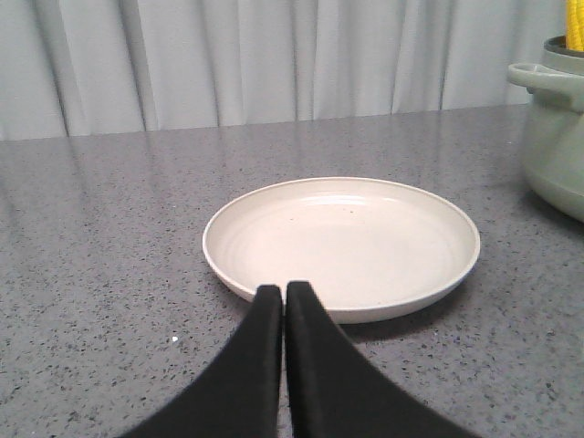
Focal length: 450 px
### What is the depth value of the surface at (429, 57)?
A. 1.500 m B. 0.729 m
B.

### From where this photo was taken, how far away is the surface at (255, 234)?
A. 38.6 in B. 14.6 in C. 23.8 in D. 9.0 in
B.

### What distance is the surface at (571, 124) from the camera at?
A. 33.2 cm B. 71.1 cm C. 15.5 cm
A.

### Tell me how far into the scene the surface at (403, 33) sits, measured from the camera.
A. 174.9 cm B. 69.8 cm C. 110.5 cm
B.

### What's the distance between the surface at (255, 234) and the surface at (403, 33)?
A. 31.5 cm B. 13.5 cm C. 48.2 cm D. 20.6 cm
C.

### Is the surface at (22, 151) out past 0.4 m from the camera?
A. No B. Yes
B.

